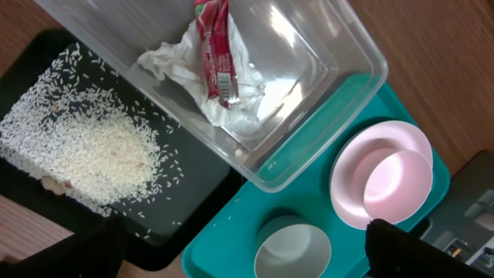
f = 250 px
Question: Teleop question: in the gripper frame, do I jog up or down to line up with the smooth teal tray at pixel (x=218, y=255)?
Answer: down

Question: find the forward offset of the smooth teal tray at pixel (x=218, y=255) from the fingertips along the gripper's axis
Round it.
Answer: 0.20 metres

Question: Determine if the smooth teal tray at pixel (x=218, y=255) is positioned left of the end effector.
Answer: yep

